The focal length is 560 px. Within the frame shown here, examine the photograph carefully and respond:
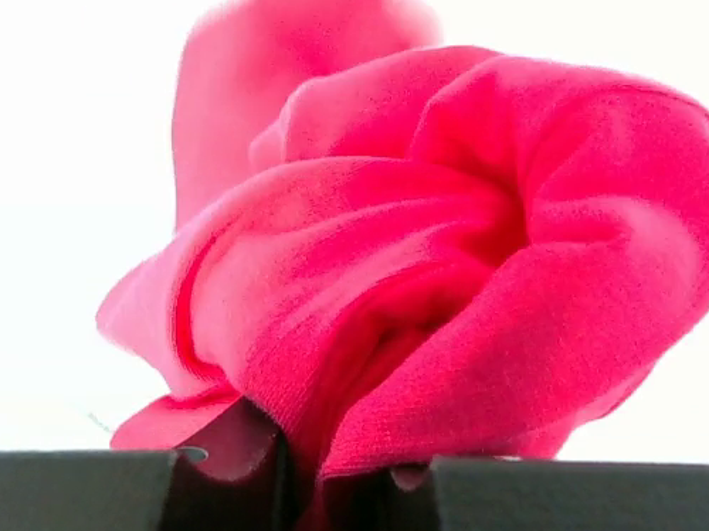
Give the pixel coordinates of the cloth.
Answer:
[450,249]

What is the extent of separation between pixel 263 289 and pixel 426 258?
0.099 ft

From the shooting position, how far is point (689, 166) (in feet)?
0.31

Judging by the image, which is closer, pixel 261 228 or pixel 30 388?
pixel 261 228

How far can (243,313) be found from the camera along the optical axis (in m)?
0.10

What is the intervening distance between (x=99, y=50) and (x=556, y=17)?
0.32 meters

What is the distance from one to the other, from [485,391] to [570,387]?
0.01m

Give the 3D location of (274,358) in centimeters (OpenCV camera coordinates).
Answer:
(-1.3, 1.6, 9.3)

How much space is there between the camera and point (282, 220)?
0.11 meters

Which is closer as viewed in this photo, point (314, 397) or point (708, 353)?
point (314, 397)

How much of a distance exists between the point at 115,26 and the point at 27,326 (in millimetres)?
234

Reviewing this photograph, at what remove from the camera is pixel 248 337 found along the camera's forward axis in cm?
9.8

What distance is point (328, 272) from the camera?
0.10 m

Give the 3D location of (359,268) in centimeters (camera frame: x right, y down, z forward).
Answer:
(0.1, 0.1, 10.1)

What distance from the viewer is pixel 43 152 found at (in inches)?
16.26

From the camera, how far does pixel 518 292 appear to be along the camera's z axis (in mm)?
85

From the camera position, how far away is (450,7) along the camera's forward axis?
1.197 feet

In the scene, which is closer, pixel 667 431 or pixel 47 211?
pixel 667 431
